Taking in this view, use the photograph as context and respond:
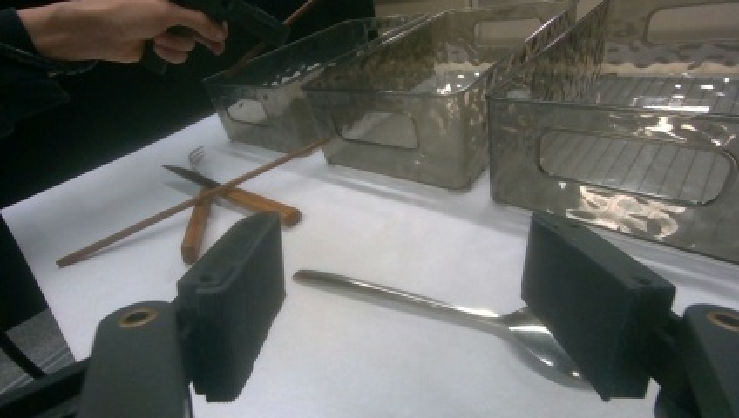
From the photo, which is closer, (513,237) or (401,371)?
(401,371)

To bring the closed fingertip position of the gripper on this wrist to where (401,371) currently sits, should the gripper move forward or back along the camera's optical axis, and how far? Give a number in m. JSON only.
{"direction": "forward", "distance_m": 0.064}

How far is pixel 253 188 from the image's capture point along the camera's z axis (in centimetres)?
35.8

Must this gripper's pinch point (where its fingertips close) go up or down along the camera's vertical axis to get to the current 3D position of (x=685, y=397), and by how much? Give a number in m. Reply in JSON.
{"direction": "down", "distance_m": 0.023}

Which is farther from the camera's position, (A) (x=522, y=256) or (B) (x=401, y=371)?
(A) (x=522, y=256)

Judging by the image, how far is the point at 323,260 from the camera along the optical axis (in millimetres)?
254

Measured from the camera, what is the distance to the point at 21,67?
322mm

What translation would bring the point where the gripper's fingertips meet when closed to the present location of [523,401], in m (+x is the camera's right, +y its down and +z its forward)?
(0.055, 0.073, 0.043)

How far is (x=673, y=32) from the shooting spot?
1.132 ft

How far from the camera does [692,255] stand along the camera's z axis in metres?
0.19

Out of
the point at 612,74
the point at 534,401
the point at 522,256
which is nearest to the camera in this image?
the point at 534,401

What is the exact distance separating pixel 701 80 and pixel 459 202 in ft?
0.90

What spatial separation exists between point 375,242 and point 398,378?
10.0 cm

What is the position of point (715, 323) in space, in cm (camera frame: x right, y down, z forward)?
(5.5, 1.8, 6.0)

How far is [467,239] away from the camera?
242 mm

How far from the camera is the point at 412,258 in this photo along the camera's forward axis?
0.24m

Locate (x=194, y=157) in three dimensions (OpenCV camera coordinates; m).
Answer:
(-0.204, -0.060, 0.441)

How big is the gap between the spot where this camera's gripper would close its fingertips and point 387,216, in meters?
0.17

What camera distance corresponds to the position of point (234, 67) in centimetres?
46.2

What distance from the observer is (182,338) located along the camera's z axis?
64 mm

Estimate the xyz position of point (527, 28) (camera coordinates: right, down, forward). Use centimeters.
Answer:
(17.8, -20.3, 42.3)

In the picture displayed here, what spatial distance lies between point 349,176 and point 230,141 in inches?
8.31

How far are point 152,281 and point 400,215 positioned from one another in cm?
18.6

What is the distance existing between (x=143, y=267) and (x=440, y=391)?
0.24m

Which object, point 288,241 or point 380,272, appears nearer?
point 380,272

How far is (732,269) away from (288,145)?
1.144 ft

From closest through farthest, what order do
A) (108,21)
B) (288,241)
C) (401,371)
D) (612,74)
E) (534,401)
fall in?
(534,401) < (401,371) < (288,241) < (108,21) < (612,74)
